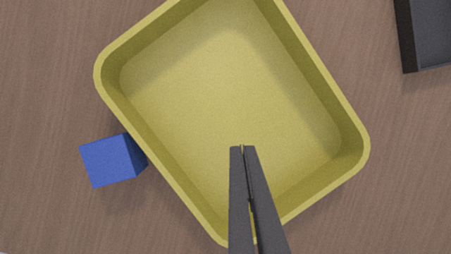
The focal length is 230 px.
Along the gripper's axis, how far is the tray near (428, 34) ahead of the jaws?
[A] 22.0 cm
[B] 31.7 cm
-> A
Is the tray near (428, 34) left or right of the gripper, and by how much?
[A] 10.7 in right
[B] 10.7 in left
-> A
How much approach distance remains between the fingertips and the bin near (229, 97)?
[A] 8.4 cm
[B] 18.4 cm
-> B
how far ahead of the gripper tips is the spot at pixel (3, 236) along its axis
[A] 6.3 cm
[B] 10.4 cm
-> B
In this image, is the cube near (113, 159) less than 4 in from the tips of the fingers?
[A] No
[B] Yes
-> A
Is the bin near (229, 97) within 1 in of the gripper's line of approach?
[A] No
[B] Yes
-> A
